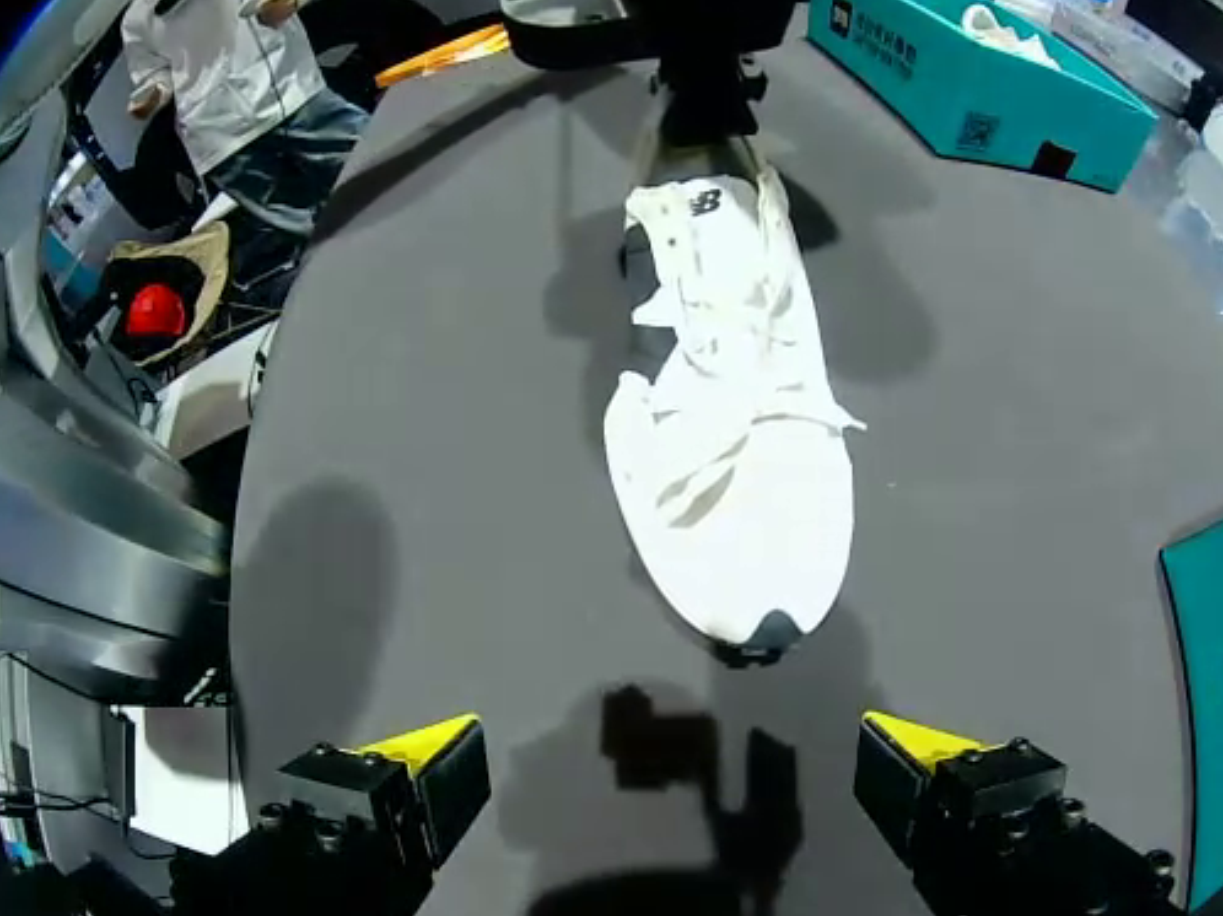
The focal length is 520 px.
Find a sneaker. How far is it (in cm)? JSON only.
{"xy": [728, 462], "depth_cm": 19.4}
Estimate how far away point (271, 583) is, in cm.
25.8
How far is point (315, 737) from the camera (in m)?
0.229
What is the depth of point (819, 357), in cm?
20.6
